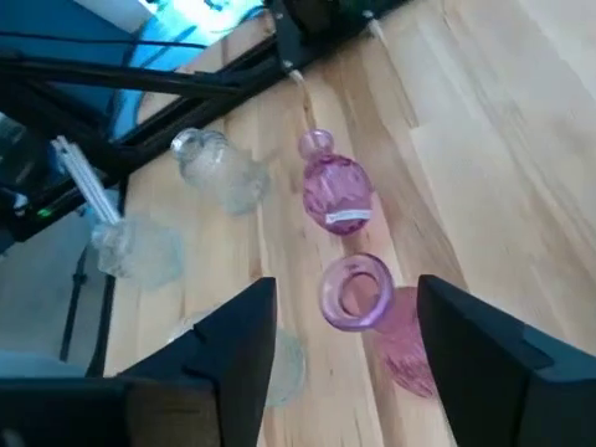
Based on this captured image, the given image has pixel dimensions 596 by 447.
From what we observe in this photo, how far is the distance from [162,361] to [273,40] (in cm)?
52.9

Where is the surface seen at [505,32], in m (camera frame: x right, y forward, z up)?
(0.190, 0.359, 0.174)

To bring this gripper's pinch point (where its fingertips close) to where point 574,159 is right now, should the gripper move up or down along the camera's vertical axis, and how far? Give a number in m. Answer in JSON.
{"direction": "up", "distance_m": 0.065}

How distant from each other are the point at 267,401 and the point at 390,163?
228 millimetres

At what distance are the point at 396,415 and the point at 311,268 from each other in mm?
141

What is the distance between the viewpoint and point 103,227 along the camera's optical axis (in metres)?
0.428

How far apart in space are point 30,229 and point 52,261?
192.1 cm

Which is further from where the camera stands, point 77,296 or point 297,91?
point 77,296

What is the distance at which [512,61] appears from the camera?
0.342 metres

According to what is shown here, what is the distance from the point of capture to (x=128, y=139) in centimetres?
62.0

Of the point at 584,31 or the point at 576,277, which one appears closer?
the point at 576,277

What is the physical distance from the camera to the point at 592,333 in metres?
0.234

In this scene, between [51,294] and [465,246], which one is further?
[51,294]

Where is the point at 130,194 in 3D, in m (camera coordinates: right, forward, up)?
(-0.244, 0.596, 0.043)

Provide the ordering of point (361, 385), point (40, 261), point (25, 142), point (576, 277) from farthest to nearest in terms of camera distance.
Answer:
point (40, 261) → point (25, 142) → point (361, 385) → point (576, 277)

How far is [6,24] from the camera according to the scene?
261.1cm

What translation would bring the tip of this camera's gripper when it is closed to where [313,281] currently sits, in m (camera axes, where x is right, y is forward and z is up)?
(0.000, 0.251, -0.033)

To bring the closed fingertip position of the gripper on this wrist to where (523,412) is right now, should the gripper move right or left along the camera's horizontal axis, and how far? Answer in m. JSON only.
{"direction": "right", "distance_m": 0.020}

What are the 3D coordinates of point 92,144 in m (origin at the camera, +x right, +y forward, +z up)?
(-0.287, 0.568, 0.110)

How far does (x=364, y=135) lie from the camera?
0.400 metres

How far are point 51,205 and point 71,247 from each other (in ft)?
6.052

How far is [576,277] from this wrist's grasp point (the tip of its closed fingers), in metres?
0.218

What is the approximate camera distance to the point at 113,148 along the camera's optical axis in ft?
1.927

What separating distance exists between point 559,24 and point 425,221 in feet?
0.674

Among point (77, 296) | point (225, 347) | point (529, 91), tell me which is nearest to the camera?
point (225, 347)

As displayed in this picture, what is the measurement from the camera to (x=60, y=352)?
76.37 inches

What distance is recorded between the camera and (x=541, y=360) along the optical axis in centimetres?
6.1
